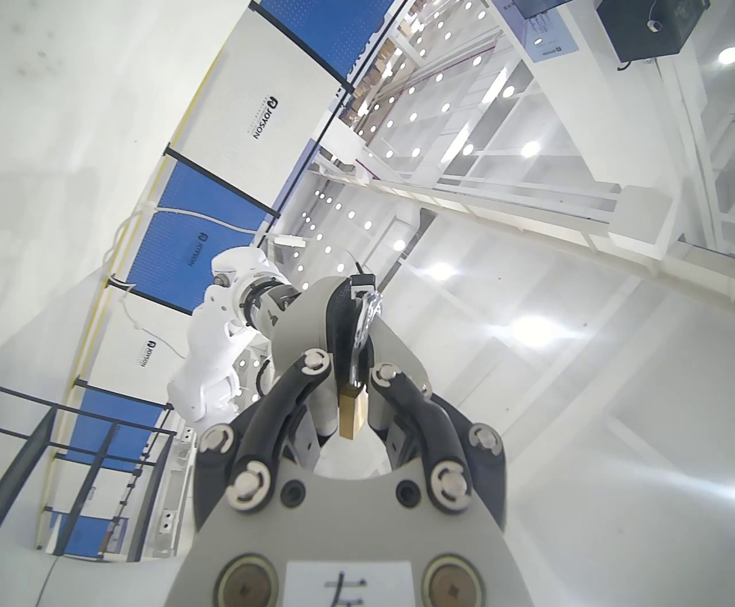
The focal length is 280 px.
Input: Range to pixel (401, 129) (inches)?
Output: 337.5 inches
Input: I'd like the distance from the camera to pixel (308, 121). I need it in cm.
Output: 250.0 centimetres
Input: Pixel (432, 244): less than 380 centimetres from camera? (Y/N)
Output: N
